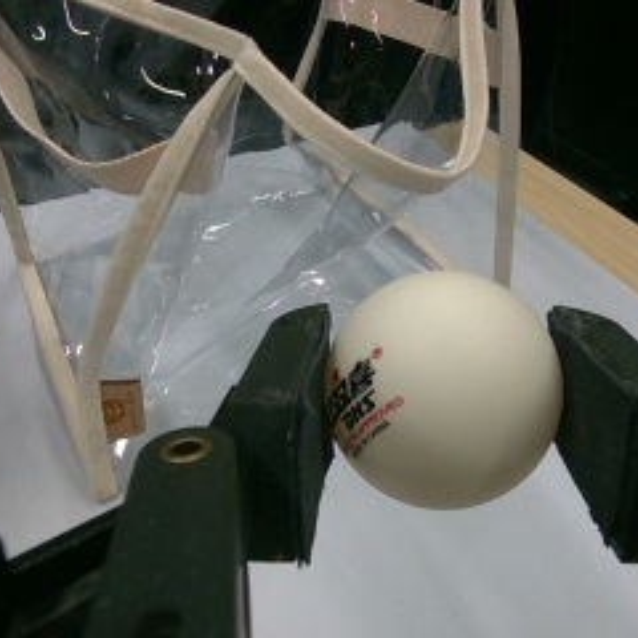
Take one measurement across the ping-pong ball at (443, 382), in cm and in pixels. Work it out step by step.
True span: about 3.7 cm
Opposite edges: (443, 272), (443, 509)
Span in pixels = 509 - 272 = 237 px
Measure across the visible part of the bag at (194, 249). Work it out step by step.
True span: about 31.8 cm
Opposite edges: (14, 249), (509, 249)
Span in pixels = 509 - 14 = 495 px
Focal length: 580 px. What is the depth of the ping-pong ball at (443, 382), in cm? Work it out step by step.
Distance = focal length * true span / span in pixels = 580 * 3.7 / 237 = 9.1 cm
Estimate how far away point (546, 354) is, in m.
0.090
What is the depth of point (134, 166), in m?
0.230
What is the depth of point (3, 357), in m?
0.331
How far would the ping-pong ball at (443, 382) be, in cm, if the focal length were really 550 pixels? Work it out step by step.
Distance = focal length * true span / span in pixels = 550 * 3.7 / 237 = 8.6 cm
